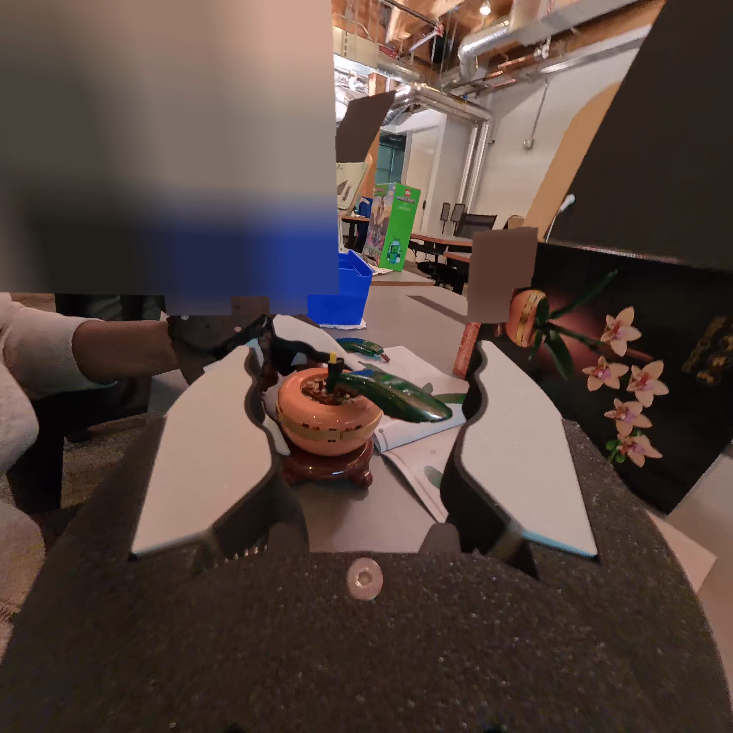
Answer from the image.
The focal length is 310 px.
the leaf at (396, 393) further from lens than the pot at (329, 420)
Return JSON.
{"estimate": false}

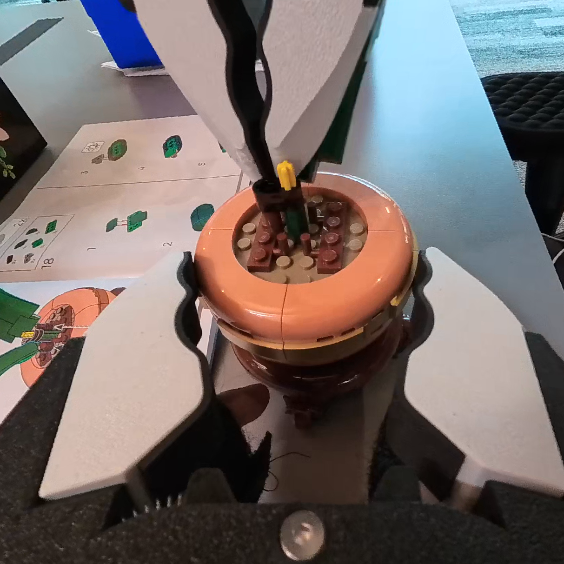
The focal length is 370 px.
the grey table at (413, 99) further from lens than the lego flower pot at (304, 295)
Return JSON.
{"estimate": true}

